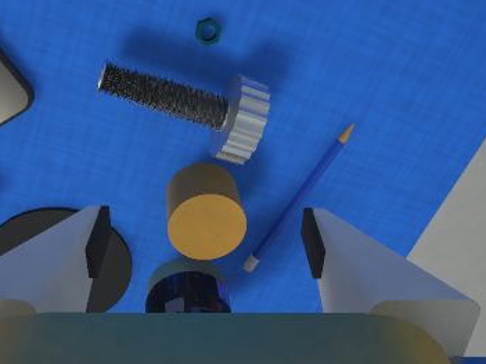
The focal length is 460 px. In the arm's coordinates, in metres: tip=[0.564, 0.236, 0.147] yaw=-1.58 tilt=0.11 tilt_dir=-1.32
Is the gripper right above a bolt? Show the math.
Bolt: pixel (222, 114)
Going straight down, the gripper lands at: (187, 103)
Offset right in the image ≈ 0.018 m
Offset up in the image ≈ -0.006 m
Image right, in the arm's axes = (cos(yaw), sin(yaw)) = (cos(-1.58), sin(-1.58)) = (-0.009, -1.000)
Image up, in the arm's axes = (-sin(yaw), cos(yaw)) = (1.000, -0.009)
Move = offset right × image right + offset up × image up = 0.018 × (-0.009, -1.000) + (-0.006) × (1.000, -0.009) = (-0.006, -0.018) m
Target = tip + move = (0.564, 0.236) + (-0.006, -0.018) = (0.558, 0.218) m
Distance to move = √((-0.006)² + (-0.018)²) = 0.019 m
Lined up (within 0.02 m)? 0.019 < 0.02, so yes
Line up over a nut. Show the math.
Nut: pixel (213, 38)
Going straight down, the gripper lands at: (187, 103)
Offset right in the image ≈ 0.016 m
Offset up in the image ≈ 0.029 m
Image right, in the arm's axes = (cos(yaw), sin(yaw)) = (cos(-1.58), sin(-1.58)) = (-0.009, -1.000)
Image up, in the arm's axes = (-sin(yaw), cos(yaw)) = (1.000, -0.009)
Move = offset right × image right + offset up × image up = 0.016 × (-0.009, -1.000) + 0.029 × (1.000, -0.009) = (0.029, -0.016) m
Target = tip + move = (0.564, 0.236) + (0.029, -0.016) = (0.593, 0.220) m
Distance to move = √(0.029² + (-0.016)²) = 0.033 m
Lined up already (within 0.02 m)? 0.033 ≥ 0.02, so no
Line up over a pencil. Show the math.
Pencil: pixel (297, 199)
Going straight down, the gripper lands at: (187, 103)
Offset right in the image ≈ 0.073 m
Offset up in the image ≈ -0.078 m
Image right, in the arm's axes = (cos(yaw), sin(yaw)) = (cos(-1.58), sin(-1.58)) = (-0.009, -1.000)
Image up, in the arm's axes = (-sin(yaw), cos(yaw)) = (1.000, -0.009)
Move = offset right × image right + offset up × image up = 0.073 × (-0.009, -1.000) + (-0.078) × (1.000, -0.009) = (-0.079, -0.072) m
Target = tip + move = (0.564, 0.236) + (-0.079, -0.072) = (0.485, 0.164) m
Distance to move = √((-0.079)² + (-0.072)²) = 0.107 m
Lined up already (within 0.02 m)? 0.107 ≥ 0.02, so no
